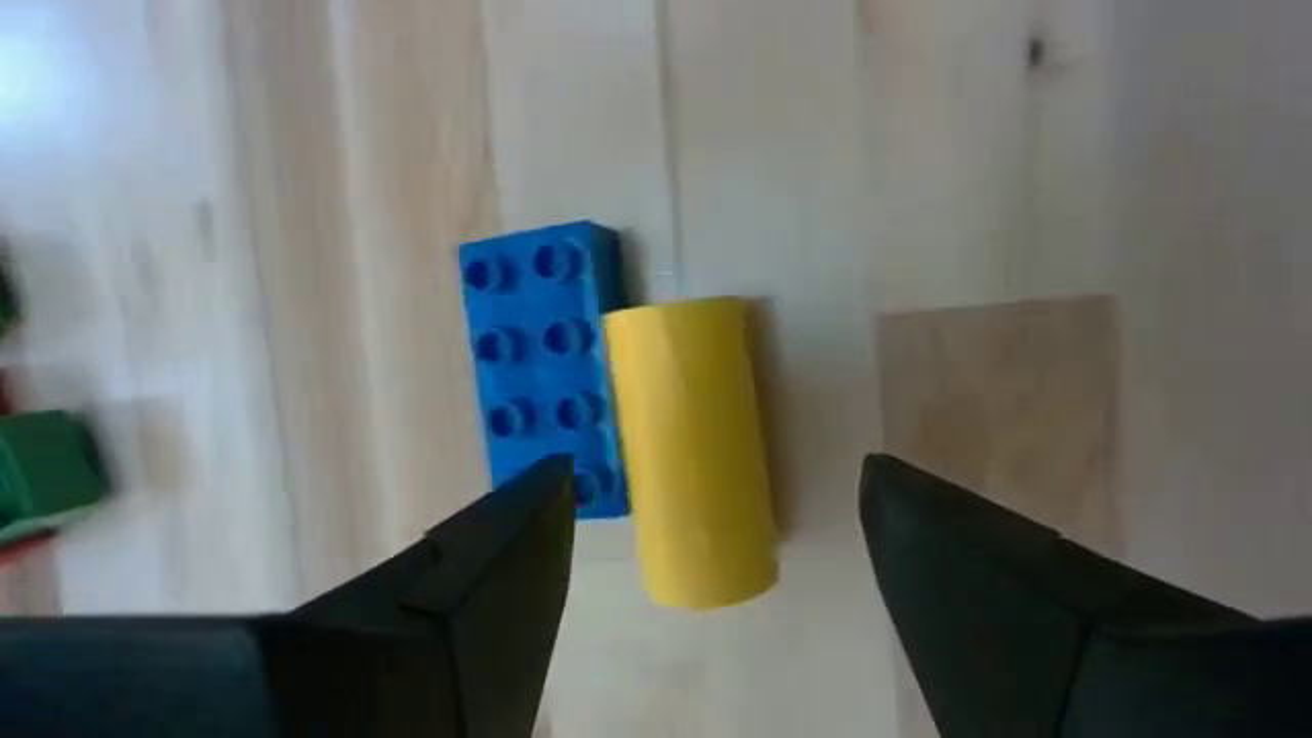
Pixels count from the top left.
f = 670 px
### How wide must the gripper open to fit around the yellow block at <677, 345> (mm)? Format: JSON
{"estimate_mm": 27}

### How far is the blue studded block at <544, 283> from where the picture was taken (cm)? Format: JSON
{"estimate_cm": 14.0}

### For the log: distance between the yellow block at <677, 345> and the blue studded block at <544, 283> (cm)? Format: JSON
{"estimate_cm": 3.4}

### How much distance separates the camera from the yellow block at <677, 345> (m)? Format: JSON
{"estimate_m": 0.127}

